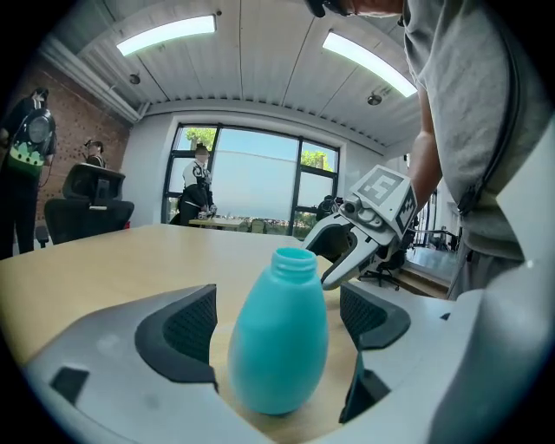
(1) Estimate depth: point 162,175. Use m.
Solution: 1.97 m
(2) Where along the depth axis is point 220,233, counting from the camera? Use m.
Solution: 0.79 m
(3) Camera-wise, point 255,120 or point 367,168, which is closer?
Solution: point 255,120
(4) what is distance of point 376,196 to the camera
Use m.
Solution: 0.15 m
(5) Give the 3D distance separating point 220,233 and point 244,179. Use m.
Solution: 1.91 m
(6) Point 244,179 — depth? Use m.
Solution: 2.45 m
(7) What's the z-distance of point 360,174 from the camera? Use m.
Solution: 2.08 m
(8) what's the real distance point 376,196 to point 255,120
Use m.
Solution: 2.73 m
